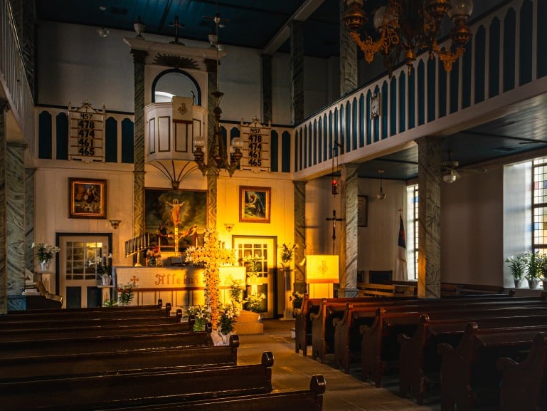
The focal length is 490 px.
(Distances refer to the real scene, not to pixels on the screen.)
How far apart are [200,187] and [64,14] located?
5.66 meters

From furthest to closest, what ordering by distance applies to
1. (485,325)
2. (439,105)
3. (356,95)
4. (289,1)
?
(289,1)
(356,95)
(439,105)
(485,325)

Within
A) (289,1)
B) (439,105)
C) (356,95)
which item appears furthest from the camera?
(289,1)

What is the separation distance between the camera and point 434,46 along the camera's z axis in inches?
185

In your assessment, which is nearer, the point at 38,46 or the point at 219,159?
the point at 219,159

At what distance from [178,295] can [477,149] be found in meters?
7.09

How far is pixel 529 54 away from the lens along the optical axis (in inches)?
250

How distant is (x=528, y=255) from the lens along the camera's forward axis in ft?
36.3

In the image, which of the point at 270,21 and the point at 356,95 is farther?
the point at 270,21

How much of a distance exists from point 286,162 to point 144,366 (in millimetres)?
9939

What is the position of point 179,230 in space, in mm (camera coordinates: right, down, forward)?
(-2363, 626, 12372)

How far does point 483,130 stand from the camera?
864cm

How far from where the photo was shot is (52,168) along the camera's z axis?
11.4 meters

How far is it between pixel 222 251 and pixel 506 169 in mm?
7112

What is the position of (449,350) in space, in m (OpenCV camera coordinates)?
(1.86, 1.53, 5.27)

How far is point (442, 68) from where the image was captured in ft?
25.8

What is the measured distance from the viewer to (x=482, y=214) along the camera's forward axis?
12.1 metres

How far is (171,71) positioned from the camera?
12468 mm

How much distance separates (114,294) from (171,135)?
12.0 ft

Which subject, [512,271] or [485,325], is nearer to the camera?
[485,325]

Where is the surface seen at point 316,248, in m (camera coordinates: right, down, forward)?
(1.18, 1.20, 13.73)

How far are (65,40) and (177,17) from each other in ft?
10.8

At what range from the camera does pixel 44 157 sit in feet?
37.2
